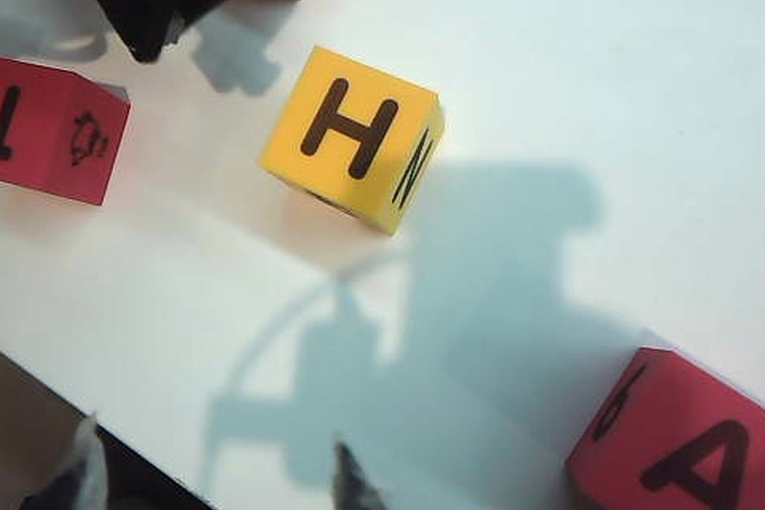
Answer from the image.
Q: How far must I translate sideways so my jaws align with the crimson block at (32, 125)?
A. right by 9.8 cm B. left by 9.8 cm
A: B. left by 9.8 cm
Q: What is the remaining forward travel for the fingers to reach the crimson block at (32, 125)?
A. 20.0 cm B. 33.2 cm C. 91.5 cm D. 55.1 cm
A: A. 20.0 cm
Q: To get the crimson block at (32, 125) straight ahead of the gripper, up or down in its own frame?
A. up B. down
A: B. down
